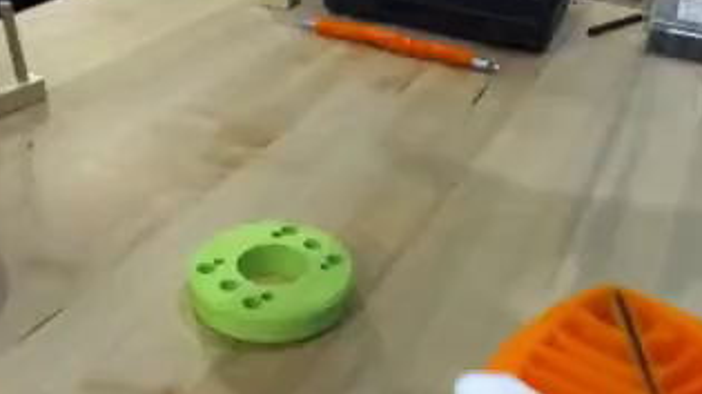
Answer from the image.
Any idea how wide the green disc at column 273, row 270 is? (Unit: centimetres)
around 8.4 cm
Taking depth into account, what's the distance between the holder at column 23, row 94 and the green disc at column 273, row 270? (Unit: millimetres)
around 274 mm
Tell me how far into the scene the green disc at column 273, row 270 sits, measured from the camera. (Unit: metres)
around 0.450 m
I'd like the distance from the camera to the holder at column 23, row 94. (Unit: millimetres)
around 583 mm
